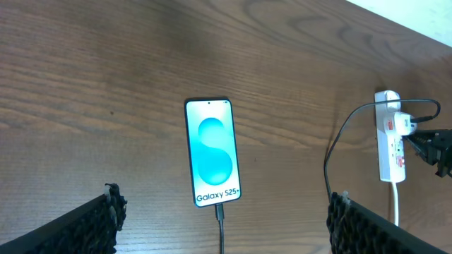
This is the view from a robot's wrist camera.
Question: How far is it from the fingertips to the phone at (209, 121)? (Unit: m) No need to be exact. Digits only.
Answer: 0.26

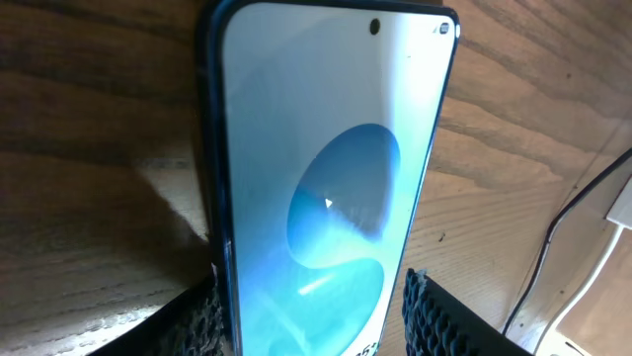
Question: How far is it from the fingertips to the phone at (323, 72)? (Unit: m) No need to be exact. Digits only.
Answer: 0.06

